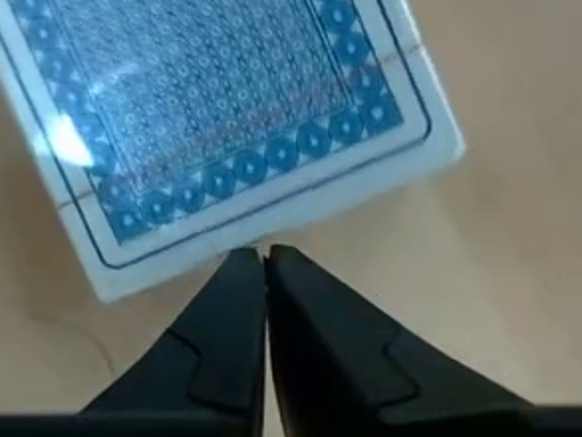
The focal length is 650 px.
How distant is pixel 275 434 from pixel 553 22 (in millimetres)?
101

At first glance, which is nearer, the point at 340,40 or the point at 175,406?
the point at 175,406

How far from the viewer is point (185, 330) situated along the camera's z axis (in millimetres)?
75

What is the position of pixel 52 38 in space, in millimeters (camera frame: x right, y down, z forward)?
(-40, -30, 104)

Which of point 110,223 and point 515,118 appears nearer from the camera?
point 110,223

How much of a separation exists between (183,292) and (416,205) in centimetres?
5.1

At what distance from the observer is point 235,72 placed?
4.22 inches

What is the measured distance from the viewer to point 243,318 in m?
0.079

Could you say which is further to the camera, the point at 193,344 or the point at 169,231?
the point at 169,231

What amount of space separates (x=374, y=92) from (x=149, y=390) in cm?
6.4

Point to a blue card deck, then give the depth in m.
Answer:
(175, 38), 0.106 m

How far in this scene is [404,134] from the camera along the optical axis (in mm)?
108

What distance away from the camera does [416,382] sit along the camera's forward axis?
0.065 m

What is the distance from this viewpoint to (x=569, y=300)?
5.58 inches

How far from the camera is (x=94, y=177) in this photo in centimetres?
10.9

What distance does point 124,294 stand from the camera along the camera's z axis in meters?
0.114

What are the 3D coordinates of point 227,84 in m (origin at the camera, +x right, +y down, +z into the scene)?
(-0.011, -0.023, 0.107)

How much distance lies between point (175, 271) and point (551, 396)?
3.37 inches
